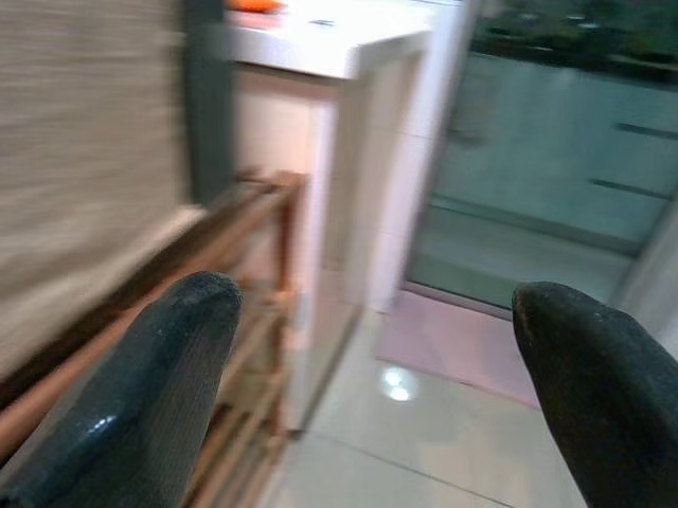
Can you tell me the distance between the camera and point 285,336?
76.4 cm

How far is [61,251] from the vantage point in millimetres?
267

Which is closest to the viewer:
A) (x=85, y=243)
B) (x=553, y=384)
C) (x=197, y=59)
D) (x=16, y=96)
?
(x=553, y=384)

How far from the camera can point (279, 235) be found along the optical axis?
2.101 ft

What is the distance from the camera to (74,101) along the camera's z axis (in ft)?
0.812

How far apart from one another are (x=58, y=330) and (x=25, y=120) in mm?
130

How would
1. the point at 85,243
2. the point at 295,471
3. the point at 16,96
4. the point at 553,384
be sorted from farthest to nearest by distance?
the point at 295,471, the point at 85,243, the point at 16,96, the point at 553,384

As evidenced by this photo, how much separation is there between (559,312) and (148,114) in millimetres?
309

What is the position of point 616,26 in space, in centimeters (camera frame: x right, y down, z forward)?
(64.2, -53.6, 101.5)

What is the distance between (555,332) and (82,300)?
299 millimetres

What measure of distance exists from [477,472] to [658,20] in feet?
3.614

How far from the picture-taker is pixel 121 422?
0.186ft

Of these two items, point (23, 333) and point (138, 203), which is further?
point (138, 203)

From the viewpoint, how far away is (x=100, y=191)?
0.284m

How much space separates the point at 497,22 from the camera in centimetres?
106.6

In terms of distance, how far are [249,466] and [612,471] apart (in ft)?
2.990

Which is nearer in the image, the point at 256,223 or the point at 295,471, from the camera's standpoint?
the point at 256,223

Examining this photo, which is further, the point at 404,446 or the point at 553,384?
the point at 404,446

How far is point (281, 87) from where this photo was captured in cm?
54.7

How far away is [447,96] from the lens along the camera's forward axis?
1.062m

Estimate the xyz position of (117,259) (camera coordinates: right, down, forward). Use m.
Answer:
(-0.164, 0.003, 0.316)

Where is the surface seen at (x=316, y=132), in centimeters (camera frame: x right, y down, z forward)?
(-3.4, -16.2, 57.5)

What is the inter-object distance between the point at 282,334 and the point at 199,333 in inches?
27.41
